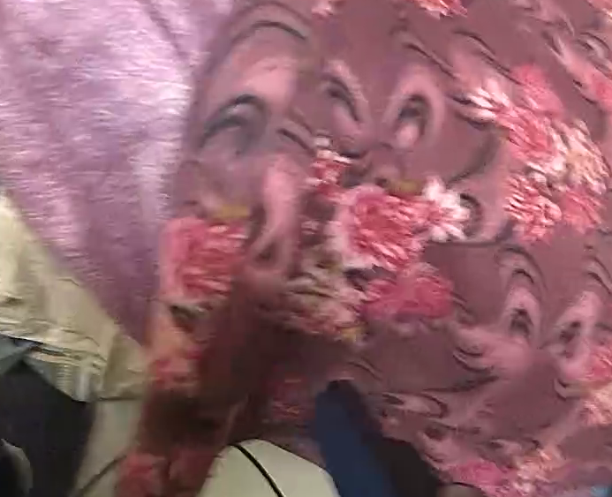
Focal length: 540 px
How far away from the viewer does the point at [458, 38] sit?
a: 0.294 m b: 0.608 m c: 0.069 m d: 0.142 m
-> d
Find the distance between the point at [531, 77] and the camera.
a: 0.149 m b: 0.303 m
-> a
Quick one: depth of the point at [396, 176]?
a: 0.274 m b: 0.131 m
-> b
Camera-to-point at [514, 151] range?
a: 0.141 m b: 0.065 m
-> a
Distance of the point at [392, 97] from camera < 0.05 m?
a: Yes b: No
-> b
